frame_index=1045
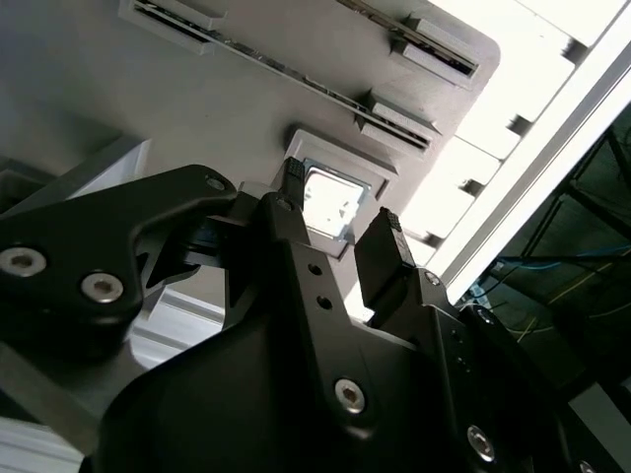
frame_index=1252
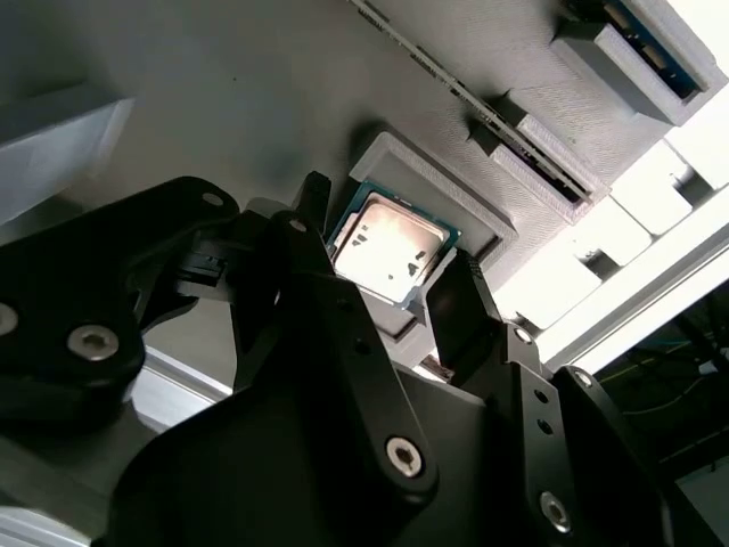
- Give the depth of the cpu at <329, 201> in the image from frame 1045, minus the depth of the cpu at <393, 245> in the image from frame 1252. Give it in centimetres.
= 5.6
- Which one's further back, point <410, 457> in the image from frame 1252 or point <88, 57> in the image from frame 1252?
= point <88, 57> in the image from frame 1252
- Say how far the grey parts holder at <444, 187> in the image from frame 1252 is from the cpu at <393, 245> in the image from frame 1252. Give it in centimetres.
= 2.5
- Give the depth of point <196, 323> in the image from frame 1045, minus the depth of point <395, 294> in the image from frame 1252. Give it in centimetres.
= 11.8
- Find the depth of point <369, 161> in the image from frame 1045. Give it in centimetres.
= 20.2
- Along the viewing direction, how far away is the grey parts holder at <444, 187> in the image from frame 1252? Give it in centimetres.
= 14.3
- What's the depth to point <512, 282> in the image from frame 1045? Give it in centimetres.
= 127.3
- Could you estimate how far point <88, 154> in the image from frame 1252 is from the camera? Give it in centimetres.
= 14.0
